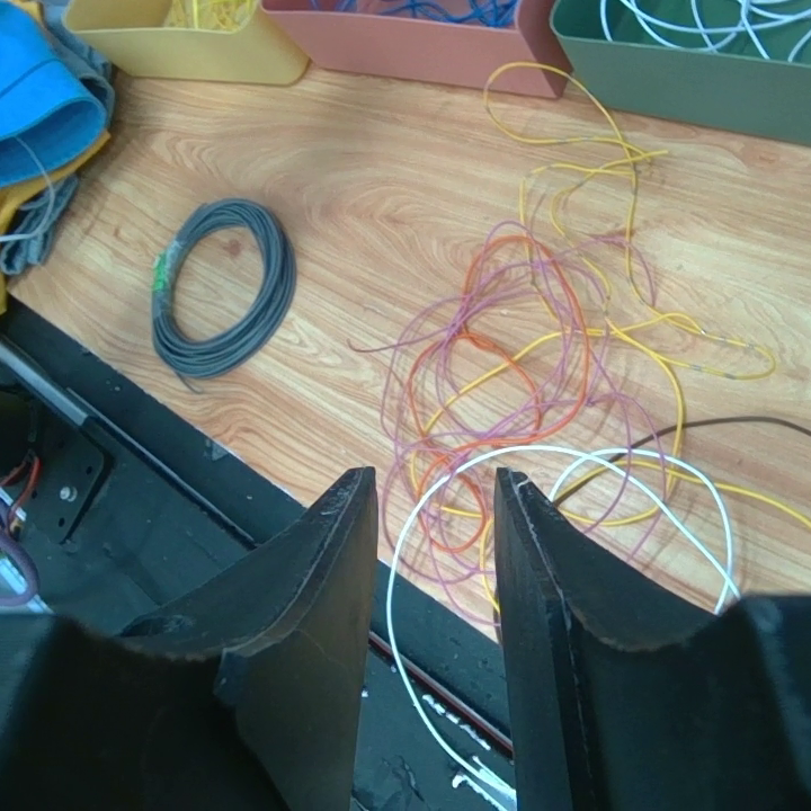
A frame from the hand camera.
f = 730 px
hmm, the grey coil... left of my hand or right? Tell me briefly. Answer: I'd say left.
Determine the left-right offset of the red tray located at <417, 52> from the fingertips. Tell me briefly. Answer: Roughly 1.0 centimetres left.
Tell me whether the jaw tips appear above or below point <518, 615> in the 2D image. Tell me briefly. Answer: In the 2D image, the jaw tips are above point <518, 615>.
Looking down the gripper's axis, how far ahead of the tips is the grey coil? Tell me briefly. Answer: Roughly 28.8 centimetres ahead of the tips.
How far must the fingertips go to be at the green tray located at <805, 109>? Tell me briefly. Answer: Close to 26.1 centimetres.
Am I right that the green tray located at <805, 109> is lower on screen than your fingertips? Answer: No.
